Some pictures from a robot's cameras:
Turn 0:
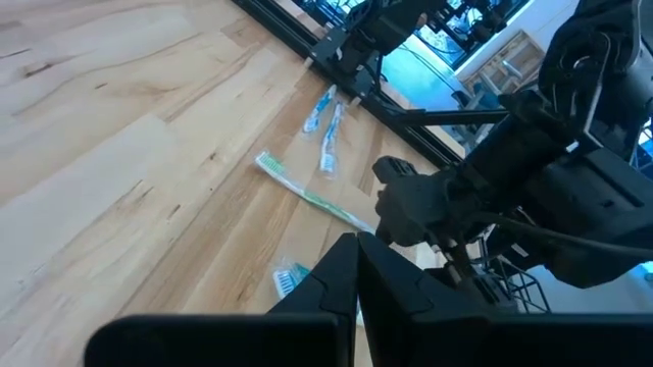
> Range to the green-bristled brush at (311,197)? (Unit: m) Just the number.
0.383
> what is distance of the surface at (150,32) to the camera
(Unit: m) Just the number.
0.390
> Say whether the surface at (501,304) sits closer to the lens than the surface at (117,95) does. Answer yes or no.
yes
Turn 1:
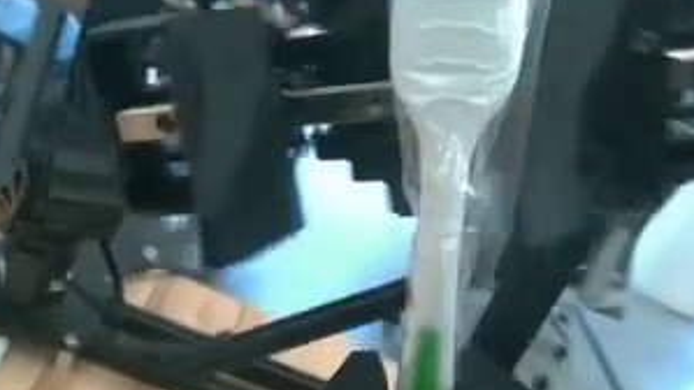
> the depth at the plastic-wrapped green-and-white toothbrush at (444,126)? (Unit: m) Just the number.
0.098
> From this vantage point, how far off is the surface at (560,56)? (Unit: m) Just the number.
0.164
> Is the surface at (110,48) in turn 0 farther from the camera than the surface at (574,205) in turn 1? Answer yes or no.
yes
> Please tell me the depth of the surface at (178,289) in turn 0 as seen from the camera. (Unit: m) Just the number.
0.246
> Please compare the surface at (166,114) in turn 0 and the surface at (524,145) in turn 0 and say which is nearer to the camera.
surface at (524,145) in turn 0
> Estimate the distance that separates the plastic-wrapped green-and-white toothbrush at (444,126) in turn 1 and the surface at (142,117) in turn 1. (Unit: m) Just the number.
0.137
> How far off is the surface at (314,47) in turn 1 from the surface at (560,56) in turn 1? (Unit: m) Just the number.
0.069
